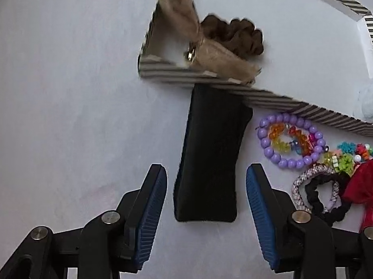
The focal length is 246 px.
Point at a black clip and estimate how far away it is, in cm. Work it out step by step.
Position in the image: (209, 159)
Edges: (181, 151), (237, 160)
Size in the image = √((237 − 181)² + (160 − 151)²) = 57 px
Real size ≈ 4.3 cm
Depth = focal length × real size / size in the image = 246 × 4.3 / 57 = 18.6 cm
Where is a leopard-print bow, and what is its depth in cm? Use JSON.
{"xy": [191, 27], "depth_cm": 19.6}
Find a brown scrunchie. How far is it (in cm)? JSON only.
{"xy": [235, 35], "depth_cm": 23.0}
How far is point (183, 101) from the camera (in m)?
0.213
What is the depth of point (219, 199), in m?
0.172
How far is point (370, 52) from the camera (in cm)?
32.8
